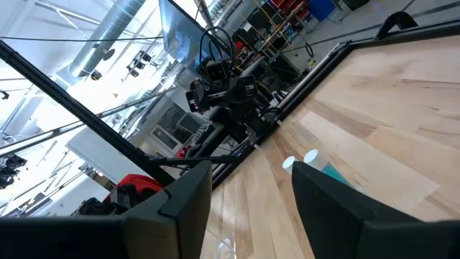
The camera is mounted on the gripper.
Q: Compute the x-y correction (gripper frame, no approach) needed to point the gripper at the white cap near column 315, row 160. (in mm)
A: right by 94 millimeters, down by 81 millimeters
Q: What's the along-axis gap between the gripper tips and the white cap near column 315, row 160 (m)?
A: about 0.161 meters
